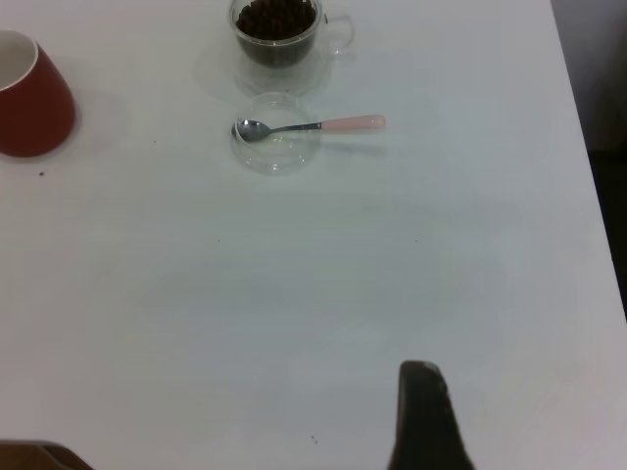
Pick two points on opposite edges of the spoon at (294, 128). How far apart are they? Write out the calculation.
Physical size ≈ 15.3 cm
Edge pixels: (231, 131), (385, 126)
Apparent size = √((385 - 231)² + (131 - 126)²) = 154 px
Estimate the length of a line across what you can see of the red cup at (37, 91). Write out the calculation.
Physical size ≈ 9.8 cm
Edge pixels: (37, 44), (37, 154)
Apparent size = 154 - 44 = 110 px
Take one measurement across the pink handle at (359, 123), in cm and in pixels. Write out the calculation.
Physical size ≈ 6.4 cm
Edge pixels: (321, 126), (385, 121)
Apparent size = √((385 - 321)² + (126 - 121)²) = 64 px
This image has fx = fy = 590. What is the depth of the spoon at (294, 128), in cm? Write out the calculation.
Depth = focal length · physical size / apparent size = 590 · 15.3 / 154 = 58.6 cm
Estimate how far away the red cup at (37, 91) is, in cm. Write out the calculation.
Depth = focal length · physical size / apparent size = 590 · 9.8 / 110 = 52.6 cm
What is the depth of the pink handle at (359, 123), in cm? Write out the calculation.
Depth = focal length · physical size / apparent size = 590 · 6.4 / 64 = 59.0 cm
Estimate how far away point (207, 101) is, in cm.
61.8
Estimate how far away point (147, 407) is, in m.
0.465
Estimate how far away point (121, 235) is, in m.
0.542
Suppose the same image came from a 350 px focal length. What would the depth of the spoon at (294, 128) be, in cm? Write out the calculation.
Depth = focal length · physical size / apparent size = 350 · 15.3 / 154 = 34.8 cm
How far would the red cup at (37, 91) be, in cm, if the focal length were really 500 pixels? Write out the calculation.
Depth = focal length · physical size / apparent size = 500 · 9.8 / 110 = 44.5 cm
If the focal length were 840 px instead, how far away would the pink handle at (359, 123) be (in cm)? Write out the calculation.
Depth = focal length · physical size / apparent size = 840 · 6.4 / 64 = 84.0 cm
